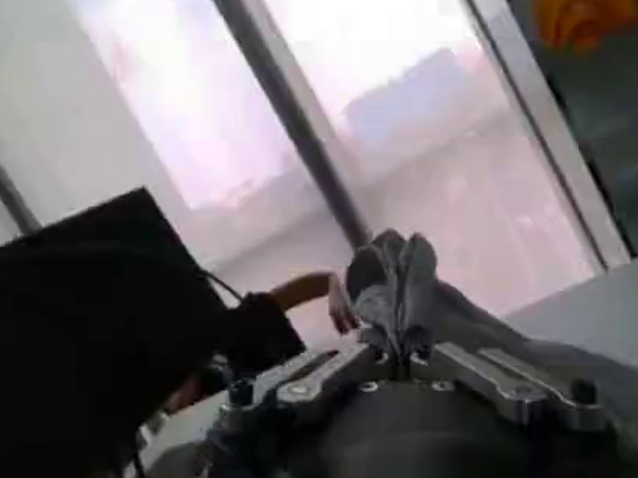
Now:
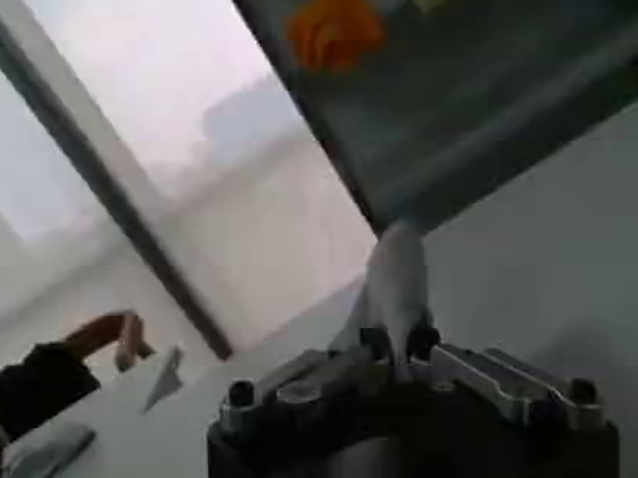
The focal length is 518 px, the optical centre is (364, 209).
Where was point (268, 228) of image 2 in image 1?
[460, 209]
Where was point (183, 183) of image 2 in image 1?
[384, 159]
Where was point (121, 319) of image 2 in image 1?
[326, 278]
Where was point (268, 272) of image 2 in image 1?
[455, 252]
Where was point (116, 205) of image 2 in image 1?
[322, 175]
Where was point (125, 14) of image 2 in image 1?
out of view
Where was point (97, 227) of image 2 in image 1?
[303, 194]
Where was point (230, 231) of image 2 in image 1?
[423, 209]
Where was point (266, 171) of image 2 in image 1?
[465, 152]
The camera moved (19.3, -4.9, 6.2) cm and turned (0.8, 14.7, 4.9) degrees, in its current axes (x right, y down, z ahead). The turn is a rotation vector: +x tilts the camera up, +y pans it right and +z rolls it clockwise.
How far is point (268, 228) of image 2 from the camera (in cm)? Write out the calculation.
In image 1: (460, 209)
Lens distortion: small
Corrected for the turn = (460, 209) rotated by (-0.8, -14.7, -4.9) degrees = (326, 214)
Parallax in x = 326 - 268 = 58 px
Pixels from centre = 326 - 364 = -38 px
Depth = (focal length * move right - pixels from centre * move ahead) / parallax = (518 * 19.3 - (-38) * 6.2) / 58 = (9997.4 - (-235.6)) / 58 = 10233 / 58 = 176.4 cm
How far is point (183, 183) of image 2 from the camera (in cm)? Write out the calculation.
In image 1: (384, 159)
Lens distortion: small
Corrected for the turn = (384, 159) rotated by (-0.8, -14.7, -4.9) degrees = (245, 169)
Parallax in x = 245 - 183 = 62 px
Pixels from centre = 245 - 364 = -119 px
Depth = (focal length * move right - pixels from centre * move ahead) / parallax = (518 * 19.3 - (-119) * 6.2) / 62 = (9997.4 - (-737.8)) / 62 = 10735.2 / 62 = 173.1 cm
